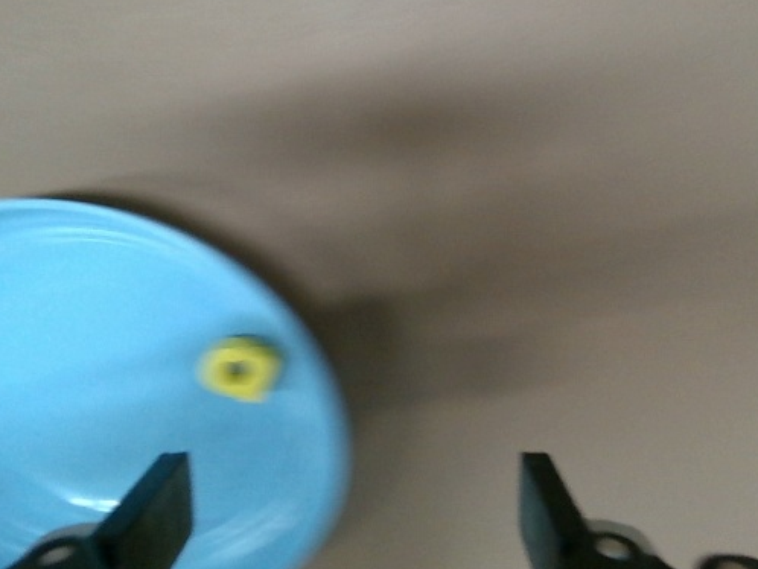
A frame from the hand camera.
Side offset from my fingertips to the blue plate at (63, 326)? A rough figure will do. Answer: Left by 12 cm
